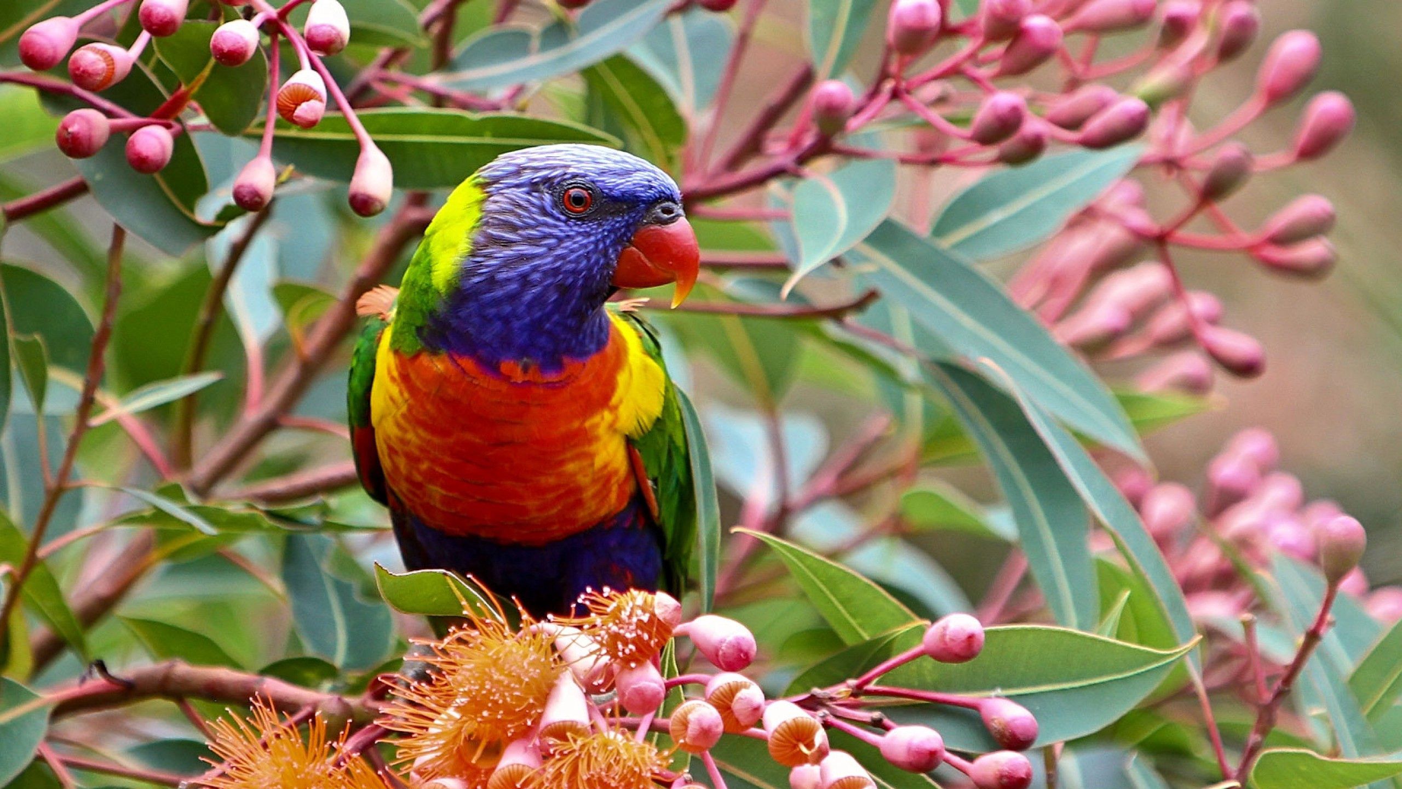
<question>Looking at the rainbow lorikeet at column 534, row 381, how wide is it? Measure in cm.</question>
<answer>7.8 cm</answer>
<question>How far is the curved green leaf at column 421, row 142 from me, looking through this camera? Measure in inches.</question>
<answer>17.1 in</answer>
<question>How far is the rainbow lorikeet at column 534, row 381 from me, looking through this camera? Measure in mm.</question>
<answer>454 mm</answer>
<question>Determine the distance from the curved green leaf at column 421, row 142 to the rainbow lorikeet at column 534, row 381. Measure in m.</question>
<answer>0.063 m</answer>
